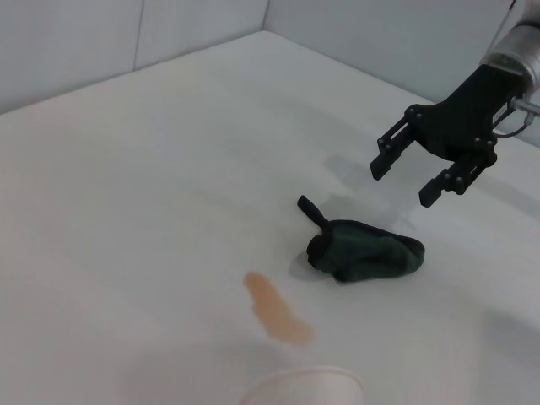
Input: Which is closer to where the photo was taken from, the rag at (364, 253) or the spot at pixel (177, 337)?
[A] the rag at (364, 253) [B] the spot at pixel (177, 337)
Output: [B] the spot at pixel (177, 337)
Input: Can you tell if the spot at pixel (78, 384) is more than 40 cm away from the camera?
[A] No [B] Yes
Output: [A] No
